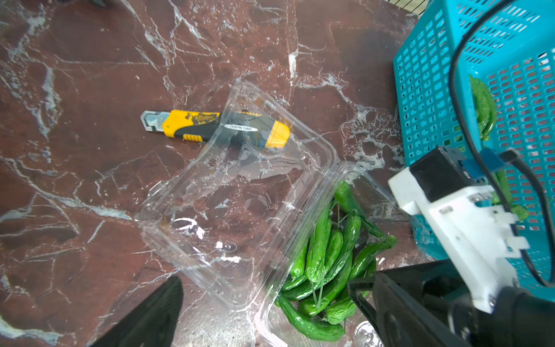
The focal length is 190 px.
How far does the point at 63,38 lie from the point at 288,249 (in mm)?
320

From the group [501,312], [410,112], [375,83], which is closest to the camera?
[501,312]

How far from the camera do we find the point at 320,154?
10.15 inches

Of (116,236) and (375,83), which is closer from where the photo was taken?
(116,236)

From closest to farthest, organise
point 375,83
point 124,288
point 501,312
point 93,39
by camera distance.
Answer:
point 501,312, point 124,288, point 93,39, point 375,83

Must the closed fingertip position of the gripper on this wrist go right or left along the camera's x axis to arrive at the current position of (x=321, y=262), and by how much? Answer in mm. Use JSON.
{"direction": "right", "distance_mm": 46}

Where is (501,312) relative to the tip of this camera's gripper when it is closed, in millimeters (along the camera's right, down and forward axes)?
(121, 20, 9)

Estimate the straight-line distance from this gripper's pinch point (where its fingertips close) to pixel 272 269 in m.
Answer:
0.137

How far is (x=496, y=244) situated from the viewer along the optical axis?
11.6 cm

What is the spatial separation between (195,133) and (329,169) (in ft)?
0.555

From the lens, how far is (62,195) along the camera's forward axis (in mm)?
182

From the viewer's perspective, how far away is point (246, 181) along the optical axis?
228 millimetres

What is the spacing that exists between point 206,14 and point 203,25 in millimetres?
16

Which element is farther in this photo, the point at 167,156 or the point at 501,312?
the point at 167,156

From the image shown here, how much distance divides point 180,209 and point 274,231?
0.347 feet

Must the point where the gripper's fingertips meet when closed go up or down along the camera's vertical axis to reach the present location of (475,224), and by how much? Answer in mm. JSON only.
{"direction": "up", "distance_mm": 20}

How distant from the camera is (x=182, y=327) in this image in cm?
19.2

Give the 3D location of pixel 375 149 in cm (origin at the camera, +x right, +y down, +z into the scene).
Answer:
(14.4, -3.2, 28.2)

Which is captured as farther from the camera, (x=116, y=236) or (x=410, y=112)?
(x=410, y=112)

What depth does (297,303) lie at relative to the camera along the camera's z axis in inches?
8.35

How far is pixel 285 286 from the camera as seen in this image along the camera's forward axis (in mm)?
207

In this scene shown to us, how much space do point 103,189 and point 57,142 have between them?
0.059 m

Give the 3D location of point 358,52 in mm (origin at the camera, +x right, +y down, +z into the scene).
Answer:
(126, -174, 300)

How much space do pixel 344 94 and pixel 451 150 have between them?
0.174 metres

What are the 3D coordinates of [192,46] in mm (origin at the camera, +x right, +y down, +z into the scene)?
(-101, -142, 233)

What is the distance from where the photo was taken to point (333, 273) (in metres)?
0.216

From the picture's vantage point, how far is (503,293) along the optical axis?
110 millimetres
